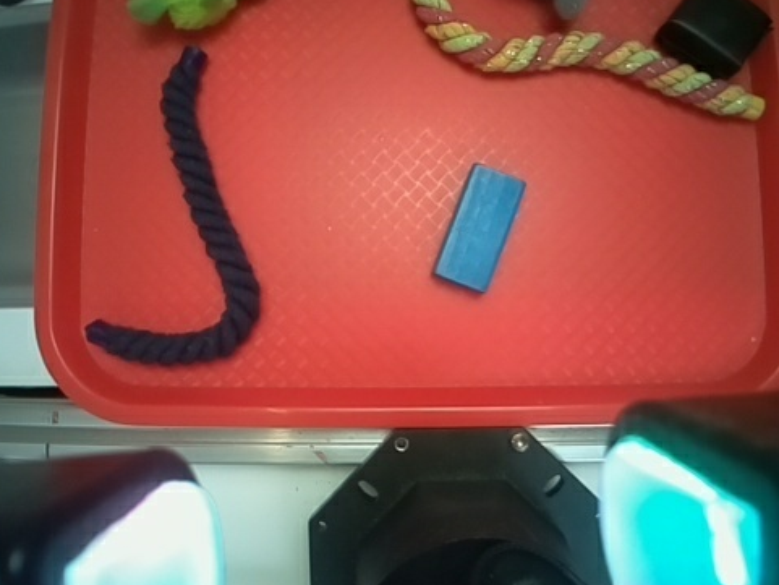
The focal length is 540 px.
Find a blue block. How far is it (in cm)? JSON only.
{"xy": [486, 211], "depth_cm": 27.2}
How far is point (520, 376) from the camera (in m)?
0.279
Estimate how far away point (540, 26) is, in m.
0.289
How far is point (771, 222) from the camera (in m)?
0.281
